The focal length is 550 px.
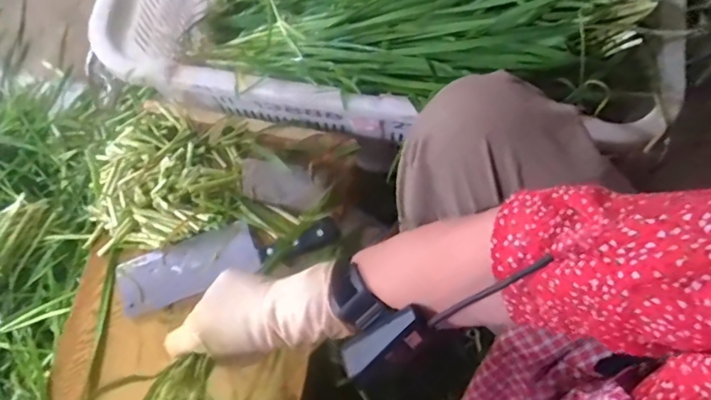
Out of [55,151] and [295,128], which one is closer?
[295,128]

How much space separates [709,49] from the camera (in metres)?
1.09

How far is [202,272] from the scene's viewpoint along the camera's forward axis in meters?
0.68

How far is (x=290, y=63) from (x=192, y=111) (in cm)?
17.3

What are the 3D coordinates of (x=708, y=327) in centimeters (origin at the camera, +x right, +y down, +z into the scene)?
(17.2, 6.2, 26.7)

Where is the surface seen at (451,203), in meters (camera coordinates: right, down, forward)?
(0.086, 0.004, 0.491)

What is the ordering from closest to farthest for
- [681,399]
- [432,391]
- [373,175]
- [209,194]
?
1. [681,399]
2. [209,194]
3. [432,391]
4. [373,175]

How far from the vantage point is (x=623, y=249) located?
10.72 inches

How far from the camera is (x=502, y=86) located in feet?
1.50

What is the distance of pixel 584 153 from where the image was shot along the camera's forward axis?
463 millimetres

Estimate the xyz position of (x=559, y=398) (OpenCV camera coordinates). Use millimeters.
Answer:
(170, 165, 456)

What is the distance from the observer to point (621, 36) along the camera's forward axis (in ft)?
1.91

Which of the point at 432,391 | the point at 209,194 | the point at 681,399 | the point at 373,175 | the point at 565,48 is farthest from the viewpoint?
the point at 373,175

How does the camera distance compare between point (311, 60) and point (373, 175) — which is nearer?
point (311, 60)

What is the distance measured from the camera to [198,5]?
89.7cm

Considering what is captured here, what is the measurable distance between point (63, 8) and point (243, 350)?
1006mm

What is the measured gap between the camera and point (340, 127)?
746mm

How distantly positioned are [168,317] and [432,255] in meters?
0.40

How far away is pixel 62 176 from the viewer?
0.98 m

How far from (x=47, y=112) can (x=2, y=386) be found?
1.622ft

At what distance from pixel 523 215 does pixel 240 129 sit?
46.4cm

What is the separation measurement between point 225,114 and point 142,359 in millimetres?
329

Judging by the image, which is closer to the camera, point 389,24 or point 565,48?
point 565,48
